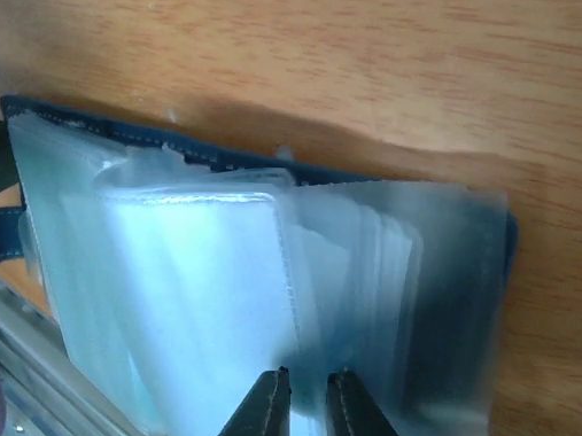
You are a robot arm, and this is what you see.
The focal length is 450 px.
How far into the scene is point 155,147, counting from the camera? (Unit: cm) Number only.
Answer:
11.0
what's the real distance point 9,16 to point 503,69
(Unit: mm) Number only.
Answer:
137
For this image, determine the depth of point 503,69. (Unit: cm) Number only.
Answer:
6.3
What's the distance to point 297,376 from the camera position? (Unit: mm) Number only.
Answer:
90
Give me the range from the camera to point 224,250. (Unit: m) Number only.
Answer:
0.089
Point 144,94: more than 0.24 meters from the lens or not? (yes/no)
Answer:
no
